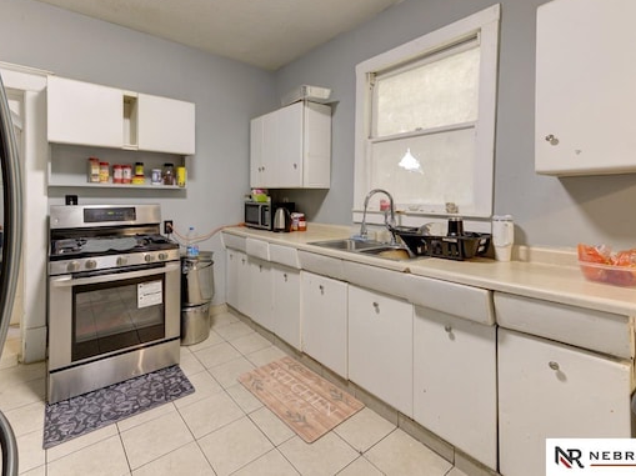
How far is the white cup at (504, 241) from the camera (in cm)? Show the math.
Opposite edges: (503, 215), (503, 261)
Physical size ~ 24.5 cm
Size in the image = 261 - 215 = 46 px
Focal length ~ 320 px
Depth = focal length * physical size / size in the image = 320 * 24.5 / 46 = 170.4 cm
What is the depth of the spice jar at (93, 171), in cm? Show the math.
Opposite edges: (93, 157), (93, 182)
Physical size ~ 19.5 cm
Size in the image = 182 - 157 = 25 px
Depth = focal length * physical size / size in the image = 320 * 19.5 / 25 = 249.6 cm
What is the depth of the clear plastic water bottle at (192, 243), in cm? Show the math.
Opposite edges: (191, 226), (191, 258)
Physical size ~ 30.6 cm
Size in the image = 258 - 226 = 32 px
Depth = focal length * physical size / size in the image = 320 * 30.6 / 32 = 306.0 cm
